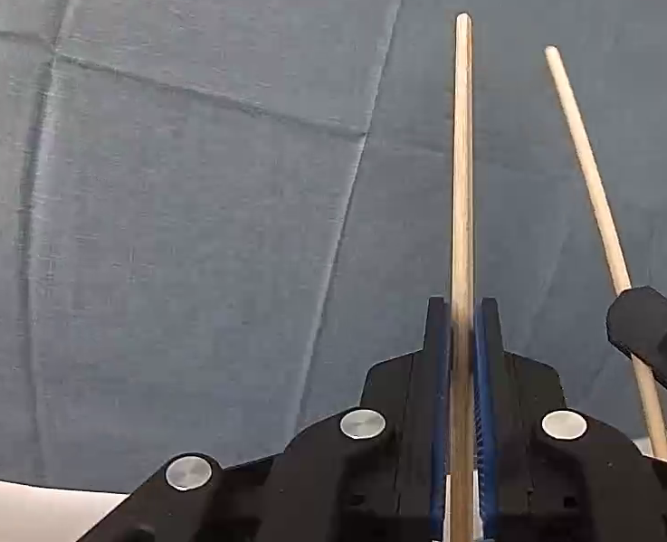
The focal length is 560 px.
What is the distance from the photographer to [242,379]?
0.40 meters

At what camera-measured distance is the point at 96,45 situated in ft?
0.93

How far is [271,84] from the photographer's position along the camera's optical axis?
0.33 m

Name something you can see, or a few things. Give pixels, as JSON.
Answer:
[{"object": "single wooden chopstick", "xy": [462, 222]}]

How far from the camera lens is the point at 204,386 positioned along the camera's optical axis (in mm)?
391

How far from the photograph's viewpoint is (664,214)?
525 millimetres

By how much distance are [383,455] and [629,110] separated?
48.7cm

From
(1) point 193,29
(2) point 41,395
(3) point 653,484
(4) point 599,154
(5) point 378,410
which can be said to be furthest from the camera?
(4) point 599,154

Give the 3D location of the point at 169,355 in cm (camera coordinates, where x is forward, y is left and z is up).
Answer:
(37.1, 11.4, -6.0)

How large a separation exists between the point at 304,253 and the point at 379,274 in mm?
62

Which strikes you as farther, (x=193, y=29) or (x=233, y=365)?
(x=233, y=365)

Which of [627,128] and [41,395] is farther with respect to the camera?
[627,128]

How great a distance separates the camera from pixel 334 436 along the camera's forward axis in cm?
8.1

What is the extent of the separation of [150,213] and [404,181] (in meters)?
0.17

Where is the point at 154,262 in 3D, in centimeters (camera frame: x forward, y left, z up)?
(34.3, 11.5, 0.2)

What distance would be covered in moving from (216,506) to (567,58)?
0.44 m

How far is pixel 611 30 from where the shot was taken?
408mm

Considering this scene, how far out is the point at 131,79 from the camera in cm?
29.7
